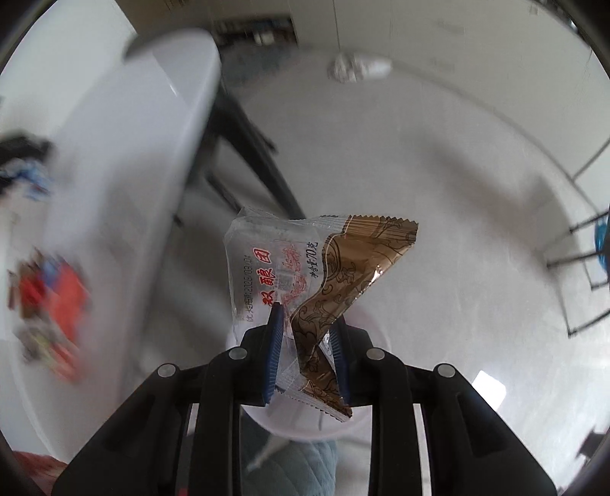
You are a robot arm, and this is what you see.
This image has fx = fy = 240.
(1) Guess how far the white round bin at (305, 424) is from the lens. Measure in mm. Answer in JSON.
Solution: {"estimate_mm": 319}
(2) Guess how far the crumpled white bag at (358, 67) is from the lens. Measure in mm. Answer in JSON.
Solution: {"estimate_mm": 1115}
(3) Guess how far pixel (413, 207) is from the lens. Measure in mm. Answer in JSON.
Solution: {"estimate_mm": 890}
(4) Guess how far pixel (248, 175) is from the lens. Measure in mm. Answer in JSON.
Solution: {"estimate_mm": 1074}
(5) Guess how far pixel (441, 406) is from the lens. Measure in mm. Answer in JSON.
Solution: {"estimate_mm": 49}
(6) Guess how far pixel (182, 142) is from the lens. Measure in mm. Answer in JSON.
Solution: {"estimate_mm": 179}
